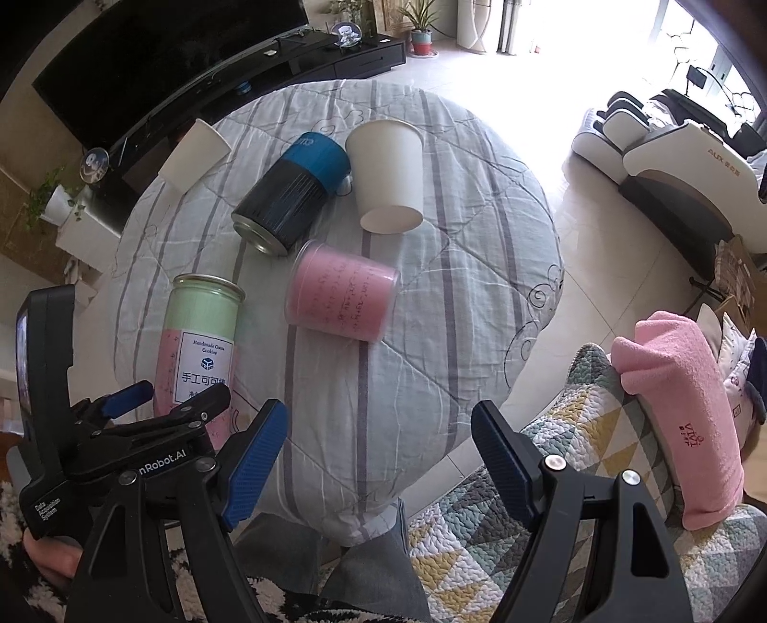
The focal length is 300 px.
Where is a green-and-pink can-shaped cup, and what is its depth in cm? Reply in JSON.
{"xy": [195, 358], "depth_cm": 18.5}
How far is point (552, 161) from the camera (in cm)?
112.7
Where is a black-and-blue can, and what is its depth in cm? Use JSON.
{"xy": [278, 211], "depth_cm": 21.9}
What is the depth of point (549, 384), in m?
0.886
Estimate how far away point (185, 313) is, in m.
0.190
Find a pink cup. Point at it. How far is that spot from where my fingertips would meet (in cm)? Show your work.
Where the fingertips would meet: at (380, 410), depth: about 12.9 cm
Pink cup: at (339, 293), depth: about 18.8 cm
Ahead = object depth - fingertip depth = 18.8 - 12.9 = 5.9 cm
Right of the fingertips: about -2.6 cm
Down from the fingertips: about -5.9 cm
Straight-line distance = sqrt(ahead^2 + right^2 + down^2) = sqrt(5.9^2 + (-2.6)^2 + (-5.9)^2) = 8.7 cm
